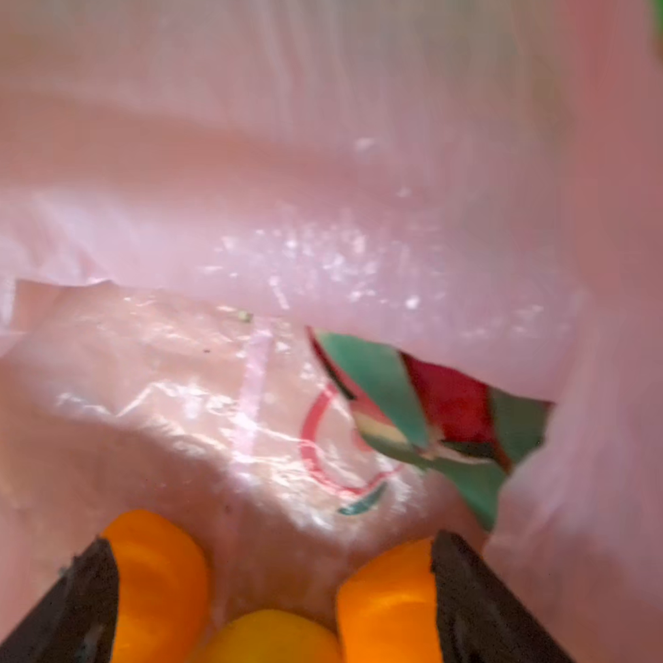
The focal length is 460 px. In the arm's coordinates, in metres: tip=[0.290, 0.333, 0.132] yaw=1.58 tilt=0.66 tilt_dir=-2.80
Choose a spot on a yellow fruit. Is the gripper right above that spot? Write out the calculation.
Yellow fruit: at (269, 659)
Where the gripper would land: (334, 460)
Offset right in the picture ≈ -0.017 m
Offset up in the picture ≈ -0.054 m
Picture right, in the arm's axes = (cos(yaw), sin(yaw)) = (cos(1.58), sin(1.58)) = (-0.009, 1.000)
Picture up, in the arm's axes = (-sin(yaw), cos(yaw)) = (-1.000, -0.009)
Move = offset right · picture right + offset up · picture up = -0.017 · (-0.009, 1.000) + (-0.054) · (-1.000, -0.009) = (0.054, -0.017) m
New position = tip + move = (0.290, 0.333) + (0.054, -0.017) = (0.344, 0.316) m
Distance to move = √(0.054² + (-0.017)²) = 0.057 m
Lined up (within 0.02 m)? 0.057 ≥ 0.02, so no
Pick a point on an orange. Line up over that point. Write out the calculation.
Orange: at (162, 582)
Where the gripper would land: (334, 460)
Offset right in the picture ≈ -0.058 m
Offset up in the picture ≈ -0.034 m
Picture right, in the arm's axes = (cos(yaw), sin(yaw)) = (cos(1.58), sin(1.58)) = (-0.009, 1.000)
Picture up, in the arm's axes = (-sin(yaw), cos(yaw)) = (-1.000, -0.009)
Move = offset right · picture right + offset up · picture up = -0.058 · (-0.009, 1.000) + (-0.034) · (-1.000, -0.009) = (0.035, -0.058) m
New position = tip + move = (0.290, 0.333) + (0.035, -0.058) = (0.325, 0.275) m
Distance to move = √(0.035² + (-0.058)²) = 0.068 m
Lined up before the move (within 0.02 m)? 0.068 ≥ 0.02, so no
